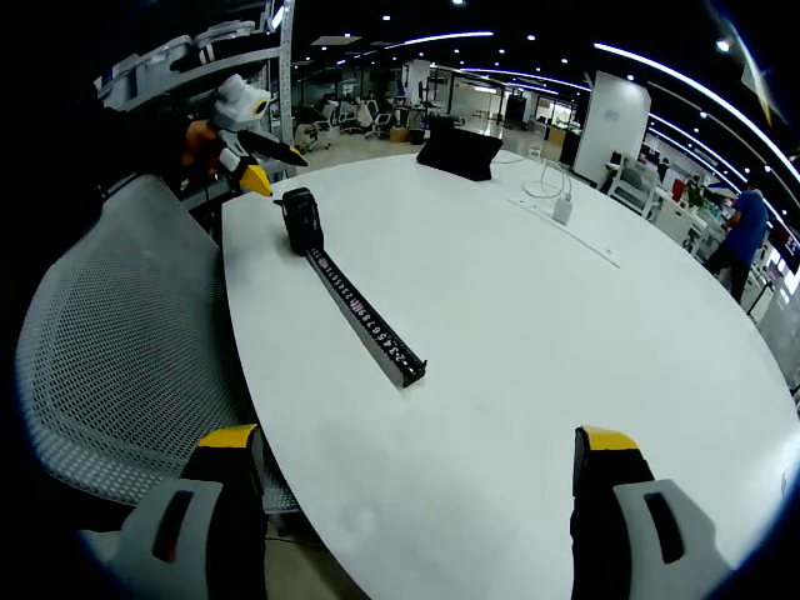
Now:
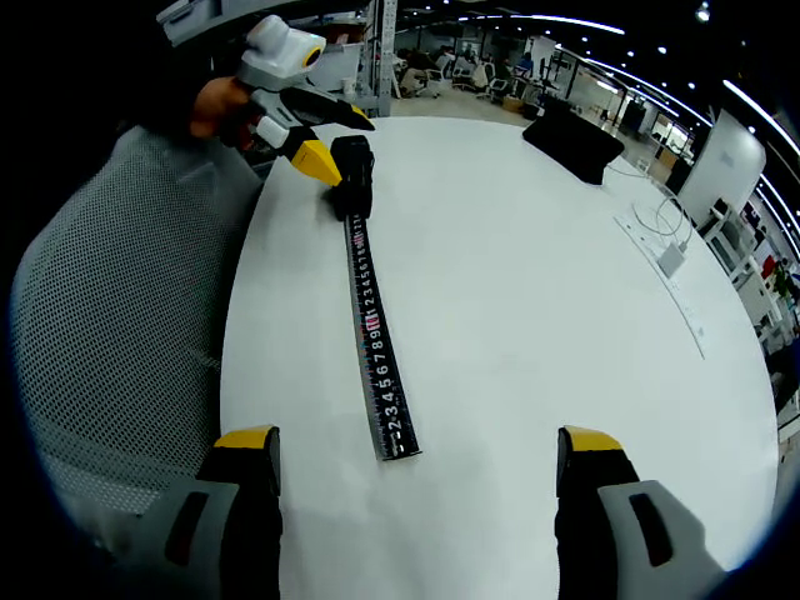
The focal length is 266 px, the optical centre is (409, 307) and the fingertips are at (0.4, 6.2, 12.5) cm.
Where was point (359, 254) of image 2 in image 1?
[328, 271]
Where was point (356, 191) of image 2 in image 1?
[310, 234]
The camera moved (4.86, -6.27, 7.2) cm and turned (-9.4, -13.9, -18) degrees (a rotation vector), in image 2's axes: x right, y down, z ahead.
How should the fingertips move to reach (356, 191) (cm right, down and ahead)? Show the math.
Same point in image 1: (310, 234)
Lens distortion: small
Corrected for the turn = (310, 234) rotated by (9.4, 13.9, 18) degrees = (408, 172)
Parallax in x = 408 - 356 = 52 px
Pixels from centre = 408 - 409 = -1 px
Depth = (focal length × move right - pixels from centre × move ahead) / parallax = (266 × 4.86 - (-1) × 7.2) / 52 = (1292.76 - (-7.2)) / 52 = 1299.96 / 52 = 25.0 cm
Right of the camera ≈ -5.4 cm
Down from the camera ≈ -11.8 cm
Offset = (right, down, depth) - fingertips = (-5.4, -11.8, 25.0) - (0.4, 6.2, 12.5) = (-5.8, -18.0, 12.5) cm
Would the fingertips close on that exact spot? no
